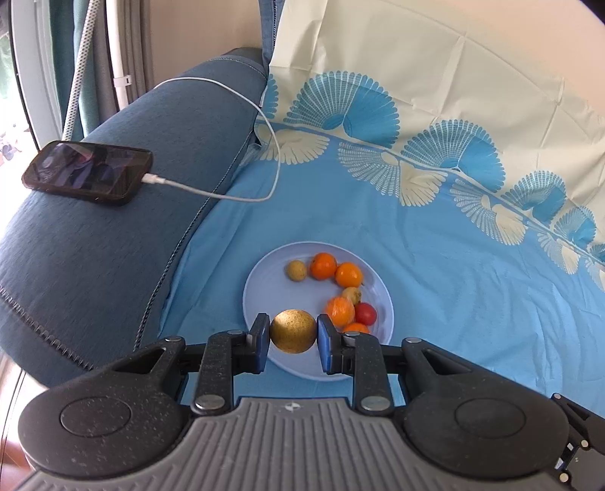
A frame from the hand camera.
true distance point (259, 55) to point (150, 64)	42.7 centimeters.
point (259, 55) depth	56.4 centimeters.
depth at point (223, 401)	6.1 centimeters.
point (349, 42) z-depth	44.5 centimeters.
